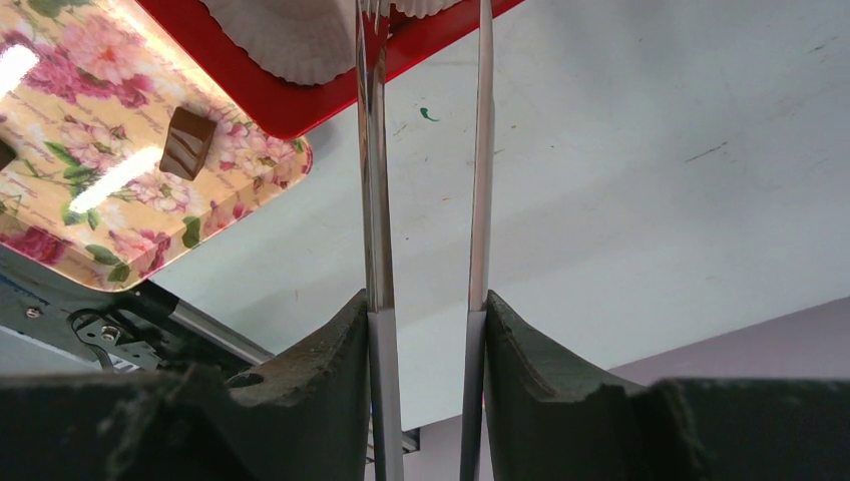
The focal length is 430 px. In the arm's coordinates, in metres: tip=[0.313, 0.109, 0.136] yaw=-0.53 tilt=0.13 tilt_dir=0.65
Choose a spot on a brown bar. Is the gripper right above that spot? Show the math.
Brown bar: pixel (189, 127)
Going straight down, the gripper lands at: (416, 113)
Offset right in the picture ≈ -0.120 m
Offset up in the picture ≈ 0.005 m, after correcting for the viewing angle (in raw pixels, the point is below the landing spot)
Picture right, in the arm's axes = (cos(yaw), sin(yaw)) = (cos(-0.53), sin(-0.53)) = (0.863, -0.506)
Picture up, in the arm's axes = (-sin(yaw), cos(yaw)) = (0.506, 0.863)
Move = offset right * picture right + offset up * picture up = -0.120 * (0.863, -0.506) + 0.005 * (0.506, 0.863) = (-0.101, 0.065) m
Goal = tip + move = (0.313, 0.109) + (-0.101, 0.065) = (0.212, 0.174) m
Length of the move = sqrt((-0.101)^2 + 0.065^2) = 0.120 m
Lined up (within 0.02 m)? 0.120 >= 0.02, so no
